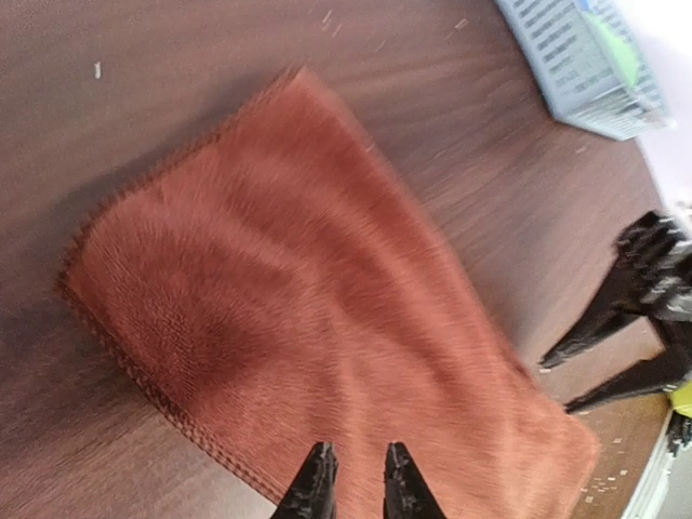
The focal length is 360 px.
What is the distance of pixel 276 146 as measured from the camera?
155 mm

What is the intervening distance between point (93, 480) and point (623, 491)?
462mm

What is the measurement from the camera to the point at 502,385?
0.580 feet

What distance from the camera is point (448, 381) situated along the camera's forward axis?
16.7 centimetres

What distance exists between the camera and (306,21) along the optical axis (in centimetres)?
18.9

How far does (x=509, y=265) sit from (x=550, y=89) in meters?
0.20

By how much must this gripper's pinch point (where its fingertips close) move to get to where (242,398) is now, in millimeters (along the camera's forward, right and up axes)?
(39, -45, 3)

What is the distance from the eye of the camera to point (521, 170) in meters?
0.25

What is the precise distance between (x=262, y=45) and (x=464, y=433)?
235mm

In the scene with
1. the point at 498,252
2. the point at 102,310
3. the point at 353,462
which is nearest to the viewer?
the point at 102,310

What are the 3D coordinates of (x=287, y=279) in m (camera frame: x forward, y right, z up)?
(0.149, -0.028, -0.004)

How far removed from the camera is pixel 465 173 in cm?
22.1

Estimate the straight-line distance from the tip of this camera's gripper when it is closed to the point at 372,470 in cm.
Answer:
6.9

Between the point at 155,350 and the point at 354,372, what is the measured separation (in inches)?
3.26

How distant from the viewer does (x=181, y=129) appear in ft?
0.49

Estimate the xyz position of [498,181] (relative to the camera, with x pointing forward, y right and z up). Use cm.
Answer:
(23.5, 10.0, 6.2)

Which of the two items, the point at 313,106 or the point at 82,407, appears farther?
the point at 313,106

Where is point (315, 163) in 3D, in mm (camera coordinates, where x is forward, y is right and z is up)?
(161, -18, 49)

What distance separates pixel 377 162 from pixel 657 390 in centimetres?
18.4

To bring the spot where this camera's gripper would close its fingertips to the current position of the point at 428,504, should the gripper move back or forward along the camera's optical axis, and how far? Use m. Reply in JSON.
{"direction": "back", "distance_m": 0.030}

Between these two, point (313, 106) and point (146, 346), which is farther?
point (313, 106)

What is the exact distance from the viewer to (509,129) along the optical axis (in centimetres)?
25.4

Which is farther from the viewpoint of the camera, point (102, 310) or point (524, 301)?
point (524, 301)

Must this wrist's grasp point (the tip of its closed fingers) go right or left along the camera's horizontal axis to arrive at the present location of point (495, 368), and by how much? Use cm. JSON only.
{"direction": "right", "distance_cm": 7.2}

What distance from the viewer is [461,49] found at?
0.25 meters

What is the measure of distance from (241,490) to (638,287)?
216 mm

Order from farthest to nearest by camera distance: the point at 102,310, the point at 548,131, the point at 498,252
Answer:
the point at 548,131 > the point at 498,252 > the point at 102,310
